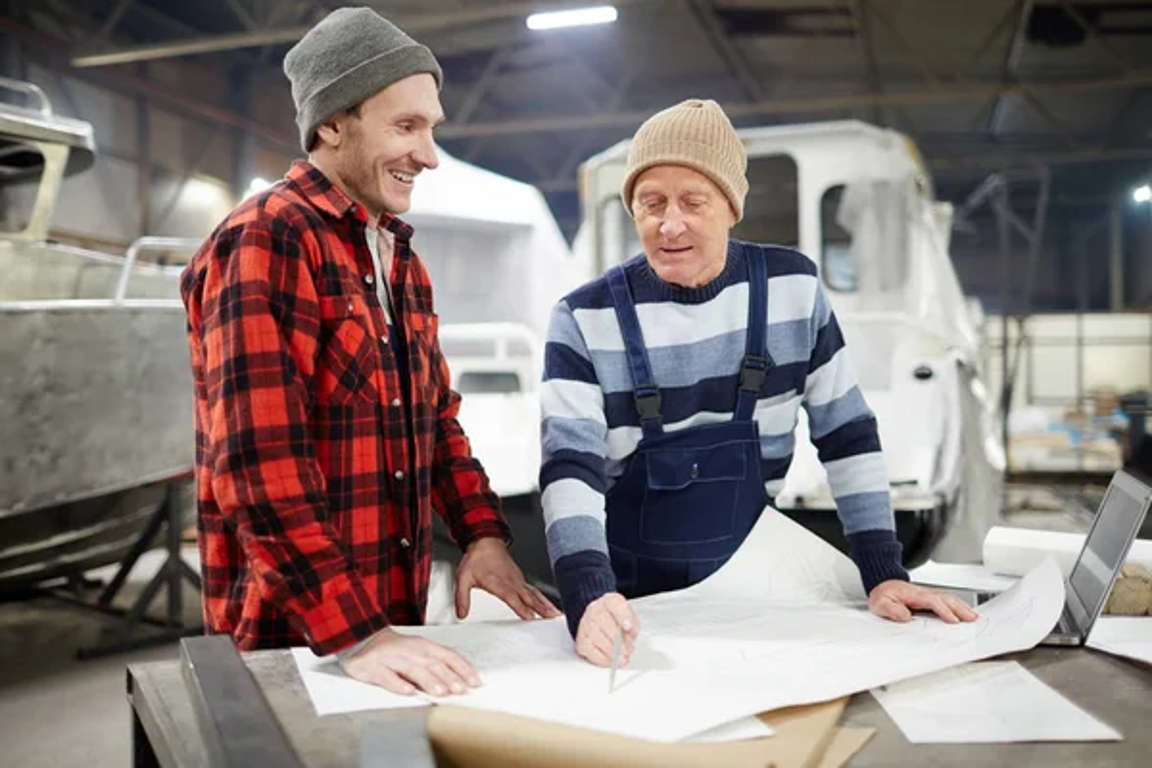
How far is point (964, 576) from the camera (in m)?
1.519
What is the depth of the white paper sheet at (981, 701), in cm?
96.4
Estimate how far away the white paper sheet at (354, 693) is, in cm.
101.4
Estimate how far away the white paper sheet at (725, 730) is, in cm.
87.2
